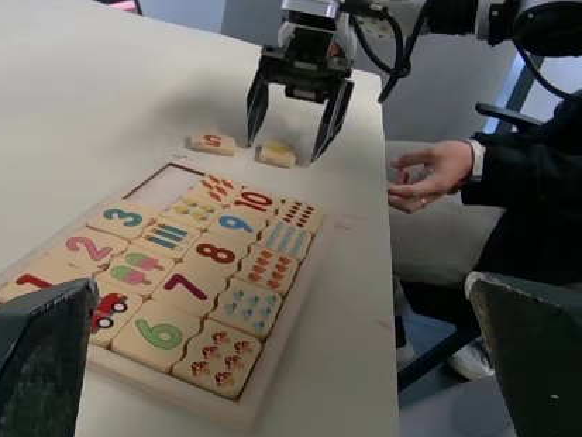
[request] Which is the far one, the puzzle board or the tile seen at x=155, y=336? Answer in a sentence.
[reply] The puzzle board is more distant.
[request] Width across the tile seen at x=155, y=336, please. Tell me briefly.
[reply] Probably around 26 mm.
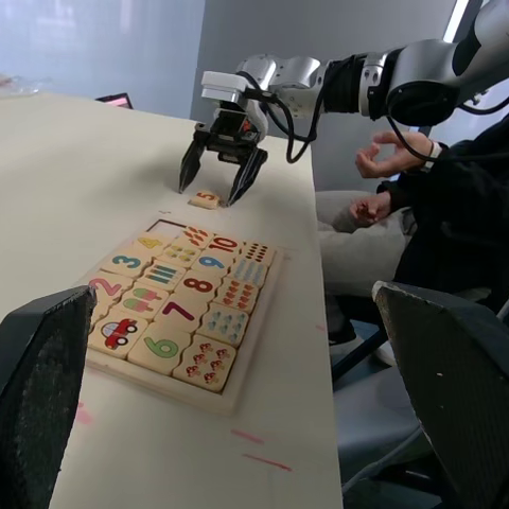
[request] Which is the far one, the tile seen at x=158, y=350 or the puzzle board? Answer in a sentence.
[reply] The puzzle board is more distant.
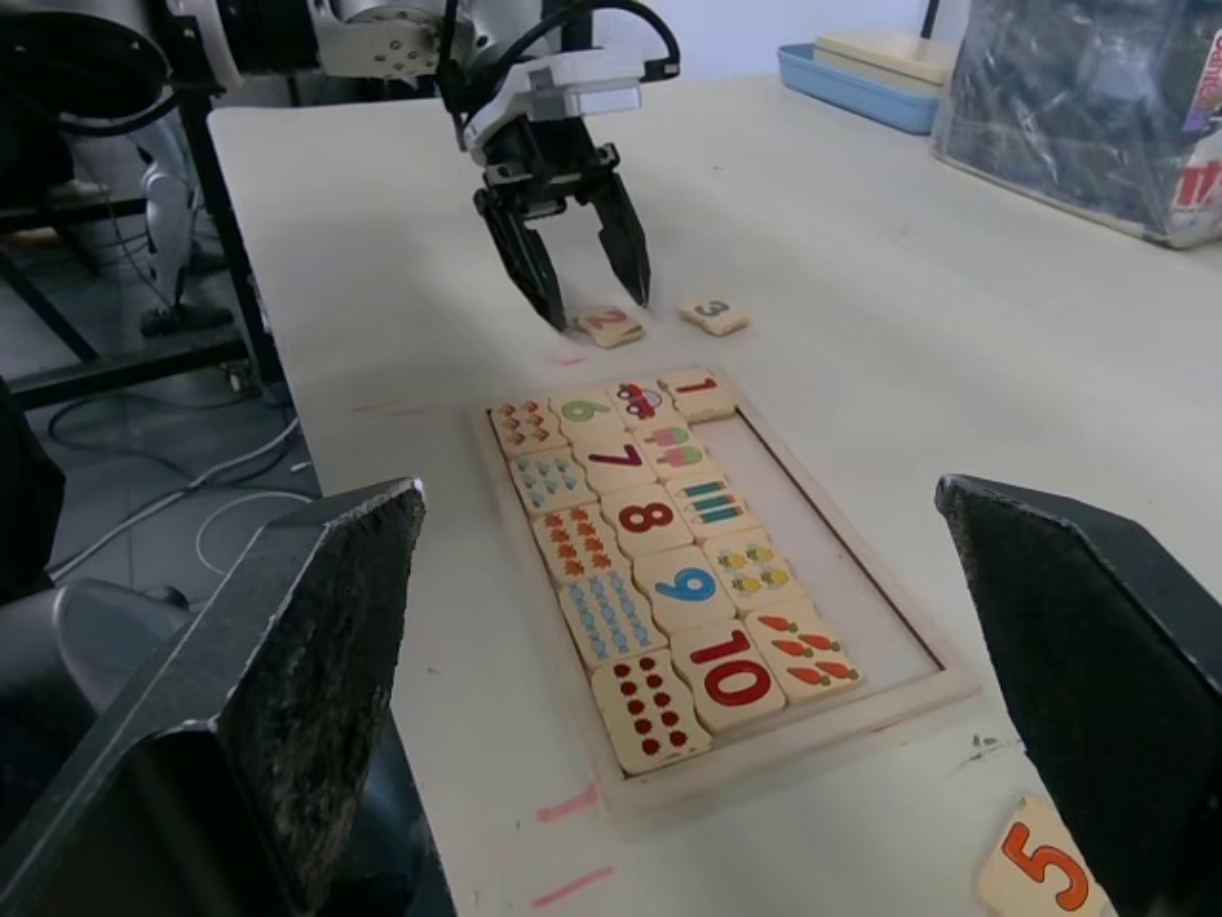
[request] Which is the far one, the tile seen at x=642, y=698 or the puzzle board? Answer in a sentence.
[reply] The puzzle board is more distant.
